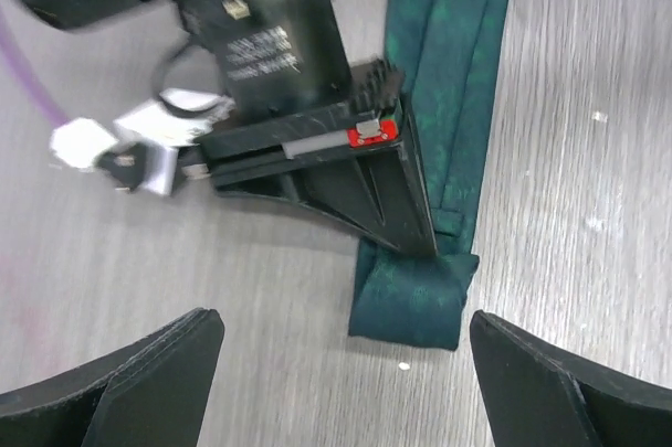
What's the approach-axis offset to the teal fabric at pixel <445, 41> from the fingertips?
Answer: 18.8 centimetres
